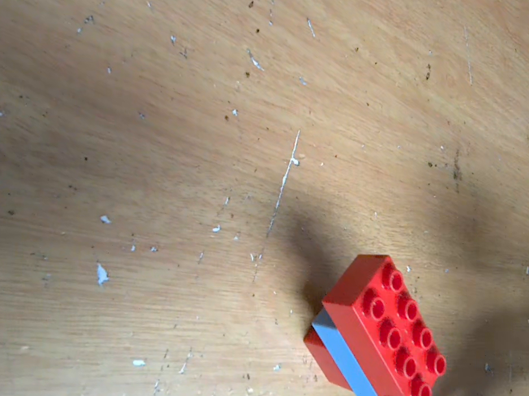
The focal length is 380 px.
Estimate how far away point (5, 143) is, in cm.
14.2
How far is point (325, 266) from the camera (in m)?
0.226
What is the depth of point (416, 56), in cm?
29.6
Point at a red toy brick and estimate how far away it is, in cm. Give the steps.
Position in the image: (370, 306)
Endpoints: (353, 354), (419, 316)
Size in pixels = √((419 - 353)² + (354 - 316)²) = 76 px
Real size ≈ 3.3 cm
Distance = focal length × real size / size in pixels = 380 × 3.3 / 76 = 16.5 cm
